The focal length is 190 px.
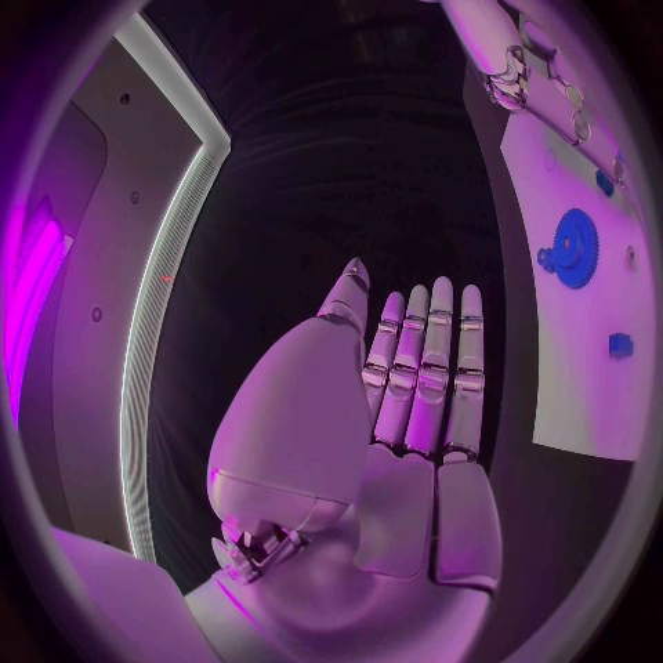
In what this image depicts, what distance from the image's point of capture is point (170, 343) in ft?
2.835

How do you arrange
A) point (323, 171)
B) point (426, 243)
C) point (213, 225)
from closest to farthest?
1. point (426, 243)
2. point (323, 171)
3. point (213, 225)

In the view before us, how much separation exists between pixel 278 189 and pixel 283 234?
0.255 metres

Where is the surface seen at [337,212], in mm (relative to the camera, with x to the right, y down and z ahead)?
(10, -378, 685)

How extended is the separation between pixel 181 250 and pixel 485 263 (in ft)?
5.340

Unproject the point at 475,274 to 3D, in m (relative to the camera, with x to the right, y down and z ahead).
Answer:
(0.455, -0.151, 0.500)

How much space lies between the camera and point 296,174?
0.801m

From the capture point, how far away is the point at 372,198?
0.656 metres

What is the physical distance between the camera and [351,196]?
0.682m

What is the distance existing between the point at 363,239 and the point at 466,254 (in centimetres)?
35.7

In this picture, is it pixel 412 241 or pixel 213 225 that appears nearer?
pixel 412 241

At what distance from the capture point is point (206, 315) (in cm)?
79.6

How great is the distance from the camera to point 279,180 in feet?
2.714

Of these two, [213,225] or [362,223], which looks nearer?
[362,223]

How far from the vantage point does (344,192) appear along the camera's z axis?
27.39 inches

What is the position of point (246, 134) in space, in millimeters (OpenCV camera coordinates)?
(-698, -1248, 1075)

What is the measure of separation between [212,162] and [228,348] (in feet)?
4.025

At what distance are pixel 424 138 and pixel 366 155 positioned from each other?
11.51 inches

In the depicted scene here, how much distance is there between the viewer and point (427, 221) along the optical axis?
0.579 metres

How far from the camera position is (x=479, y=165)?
546mm

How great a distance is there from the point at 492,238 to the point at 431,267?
0.268 meters

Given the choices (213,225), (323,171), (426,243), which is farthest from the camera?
(213,225)

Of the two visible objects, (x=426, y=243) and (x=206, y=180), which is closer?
(x=426, y=243)
